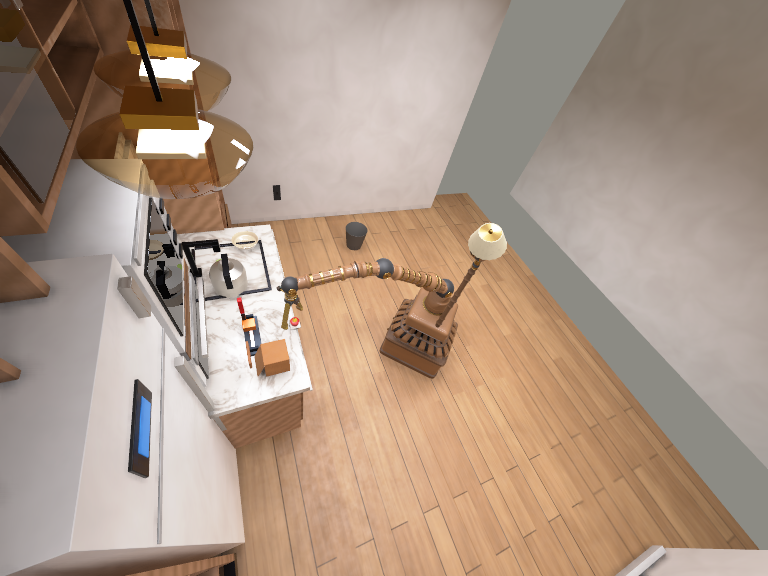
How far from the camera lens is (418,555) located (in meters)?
2.098

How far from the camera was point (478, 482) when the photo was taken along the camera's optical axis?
8.047ft

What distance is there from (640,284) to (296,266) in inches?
162.14

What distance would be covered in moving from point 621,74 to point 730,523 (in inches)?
180.96

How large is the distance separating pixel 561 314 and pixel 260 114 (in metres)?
3.940

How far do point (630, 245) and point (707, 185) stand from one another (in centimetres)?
89.7

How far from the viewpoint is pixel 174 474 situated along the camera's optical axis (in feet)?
3.143

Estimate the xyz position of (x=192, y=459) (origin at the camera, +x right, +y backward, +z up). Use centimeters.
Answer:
(-71.9, -116.7, -64.4)

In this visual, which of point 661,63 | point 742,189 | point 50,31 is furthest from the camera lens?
point 661,63

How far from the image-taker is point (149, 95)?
2.991 ft

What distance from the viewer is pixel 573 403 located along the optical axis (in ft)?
10.068

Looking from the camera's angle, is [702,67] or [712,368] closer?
[702,67]

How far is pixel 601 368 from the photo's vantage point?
11.197 ft

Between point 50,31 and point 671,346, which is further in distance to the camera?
point 671,346

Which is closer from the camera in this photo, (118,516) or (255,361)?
(118,516)

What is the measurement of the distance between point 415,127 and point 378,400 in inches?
115.77

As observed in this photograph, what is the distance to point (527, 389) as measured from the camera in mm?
3062

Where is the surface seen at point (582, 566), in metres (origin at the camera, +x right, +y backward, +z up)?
(1.435, -2.247, -2.014)

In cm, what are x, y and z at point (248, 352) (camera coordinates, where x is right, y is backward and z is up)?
(-68.9, -158.1, -32.8)

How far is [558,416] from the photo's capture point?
2948mm

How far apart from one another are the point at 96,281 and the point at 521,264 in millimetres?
4360

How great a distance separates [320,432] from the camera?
2.446 meters

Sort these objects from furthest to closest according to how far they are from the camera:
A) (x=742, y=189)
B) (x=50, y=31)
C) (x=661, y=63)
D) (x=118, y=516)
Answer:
(x=661, y=63) → (x=742, y=189) → (x=50, y=31) → (x=118, y=516)
